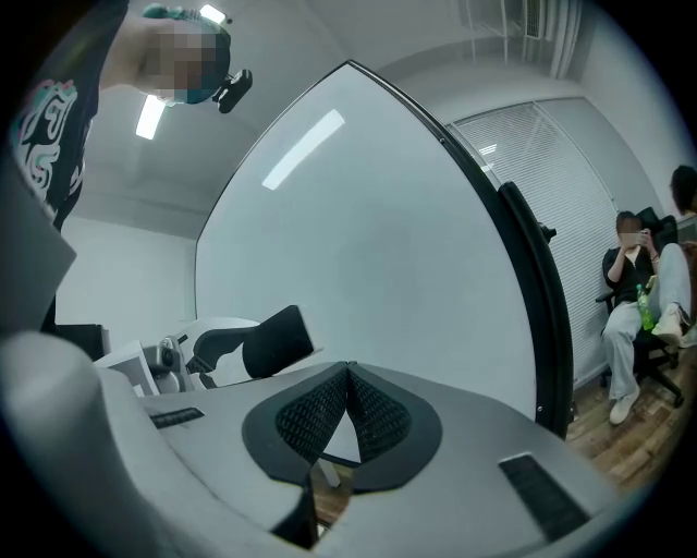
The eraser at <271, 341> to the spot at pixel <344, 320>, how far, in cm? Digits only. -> 8.8
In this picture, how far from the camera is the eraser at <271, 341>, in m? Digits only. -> 0.151
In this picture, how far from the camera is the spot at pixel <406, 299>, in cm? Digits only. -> 16.3
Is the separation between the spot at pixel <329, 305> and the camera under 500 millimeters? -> Yes
